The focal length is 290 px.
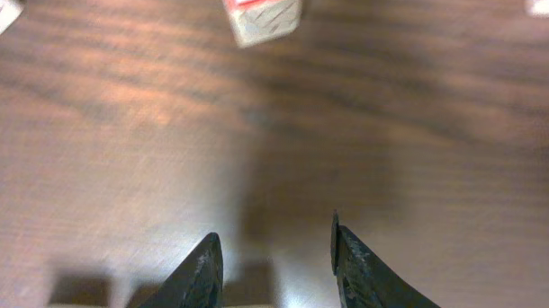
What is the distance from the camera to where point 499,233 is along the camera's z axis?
0.133 metres

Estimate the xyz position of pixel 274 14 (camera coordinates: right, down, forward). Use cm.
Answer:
(0.0, -6.1, 12.6)

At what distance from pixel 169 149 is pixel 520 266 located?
0.169 meters

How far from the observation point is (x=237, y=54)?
0.480ft

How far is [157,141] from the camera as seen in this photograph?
14.2 centimetres

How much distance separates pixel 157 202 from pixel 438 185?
132 mm

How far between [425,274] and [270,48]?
0.422 ft

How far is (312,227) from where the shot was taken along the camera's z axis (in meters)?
0.135

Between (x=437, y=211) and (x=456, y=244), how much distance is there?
1.7 centimetres

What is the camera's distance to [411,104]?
14.1cm

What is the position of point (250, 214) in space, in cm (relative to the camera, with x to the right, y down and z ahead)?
(-1.1, 2.8, 13.7)

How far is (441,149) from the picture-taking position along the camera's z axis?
13.8 cm

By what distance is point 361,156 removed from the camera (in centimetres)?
13.9

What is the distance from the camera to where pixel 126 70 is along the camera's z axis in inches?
5.78

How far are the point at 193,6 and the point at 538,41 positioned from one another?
0.569ft

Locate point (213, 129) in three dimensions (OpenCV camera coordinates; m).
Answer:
(-0.030, -0.012, 0.142)

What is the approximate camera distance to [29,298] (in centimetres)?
13.4

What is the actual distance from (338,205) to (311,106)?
49 millimetres
